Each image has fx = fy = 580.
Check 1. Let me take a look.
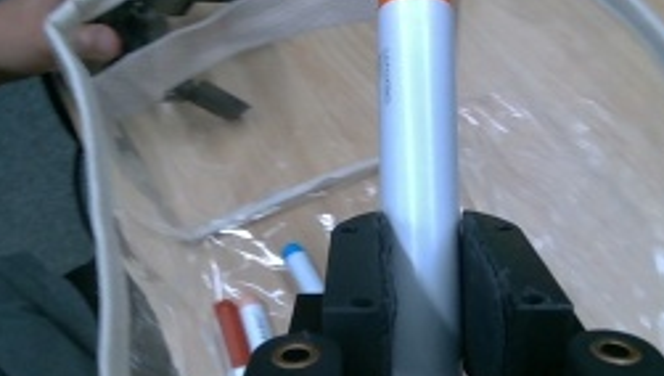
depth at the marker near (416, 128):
0.129 m
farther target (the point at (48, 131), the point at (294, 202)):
the point at (48, 131)
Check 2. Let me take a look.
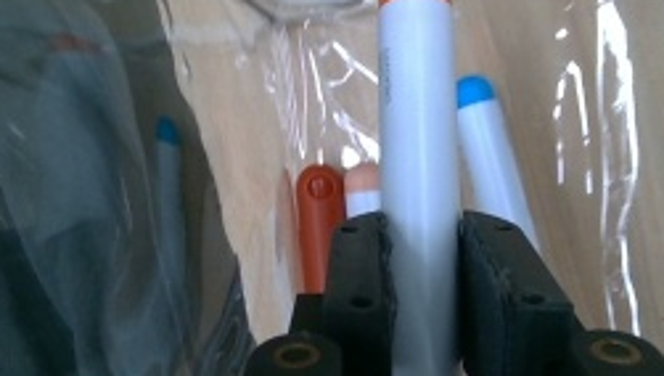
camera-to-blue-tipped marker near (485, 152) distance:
0.173 m
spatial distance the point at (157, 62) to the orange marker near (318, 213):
0.090 m
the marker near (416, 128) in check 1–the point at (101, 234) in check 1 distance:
0.105 m
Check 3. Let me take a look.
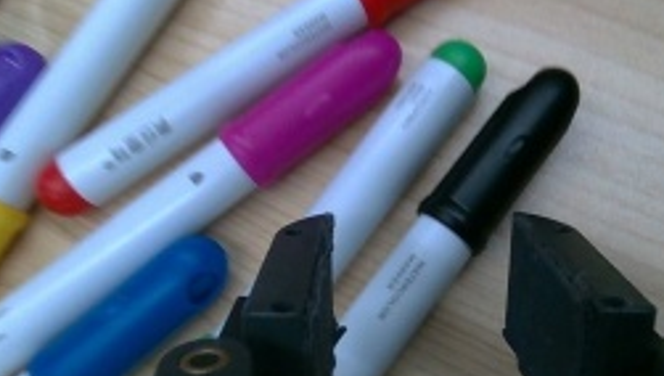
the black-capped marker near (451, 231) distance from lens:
0.125 m
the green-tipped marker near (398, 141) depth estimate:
0.132 m
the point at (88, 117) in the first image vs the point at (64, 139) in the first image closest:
the point at (88, 117) in the first image
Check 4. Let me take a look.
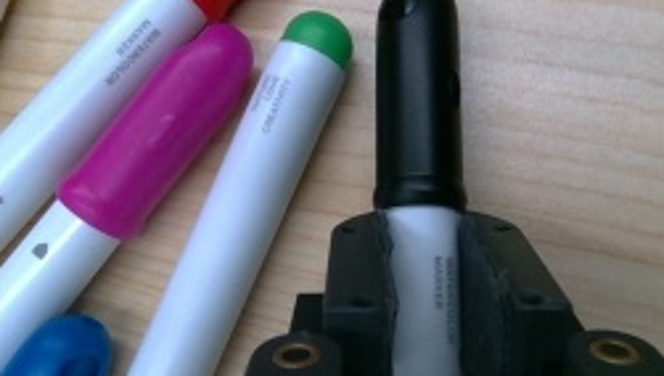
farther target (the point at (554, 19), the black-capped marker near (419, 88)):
the point at (554, 19)
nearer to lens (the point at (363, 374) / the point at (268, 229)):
the point at (363, 374)
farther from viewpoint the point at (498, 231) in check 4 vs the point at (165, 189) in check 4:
the point at (165, 189) in check 4
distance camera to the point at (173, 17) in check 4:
0.122 m
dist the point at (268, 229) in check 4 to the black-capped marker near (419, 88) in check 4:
0.042 m
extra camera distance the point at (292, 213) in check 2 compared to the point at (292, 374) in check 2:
0.137 m
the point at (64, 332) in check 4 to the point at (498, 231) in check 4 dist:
0.082 m
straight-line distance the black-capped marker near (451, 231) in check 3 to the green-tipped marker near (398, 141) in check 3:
0.024 m
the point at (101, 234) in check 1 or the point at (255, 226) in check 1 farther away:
the point at (255, 226) in check 1
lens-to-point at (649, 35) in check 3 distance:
0.142 m
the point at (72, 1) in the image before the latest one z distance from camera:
0.173 m
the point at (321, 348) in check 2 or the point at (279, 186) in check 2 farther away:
the point at (279, 186) in check 2
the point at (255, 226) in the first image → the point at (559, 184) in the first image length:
0.214 m
